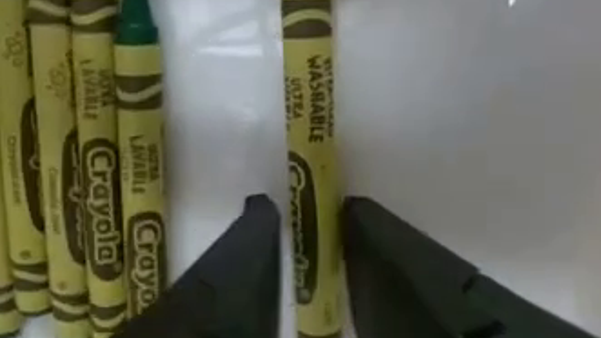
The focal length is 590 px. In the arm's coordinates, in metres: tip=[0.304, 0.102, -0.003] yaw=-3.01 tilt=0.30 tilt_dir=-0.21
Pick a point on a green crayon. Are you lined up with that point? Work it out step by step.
Green crayon: at (307, 68)
Where the gripper would land: (322, 221)
Gap right in the image ≈ -0.002 m
Gap up in the image ≈ 0.029 m
Image right, in the arm's axes = (cos(yaw), sin(yaw)) = (cos(-3.01), sin(-3.01)) = (-0.991, -0.131)
Image up, in the arm's axes = (-sin(yaw), cos(yaw)) = (0.131, -0.991)
Move = gap right * image right + gap up * image up = -0.002 * (-0.991, -0.131) + 0.029 * (0.131, -0.991) = (0.006, -0.028) m
Target = tip + move = (0.304, 0.102) + (0.006, -0.028) = (0.310, 0.074) m
Length of the move = sqrt(0.006^2 + (-0.028)^2) = 0.029 m
Lined up (within 0.02 m)? 0.029 >= 0.02, so no
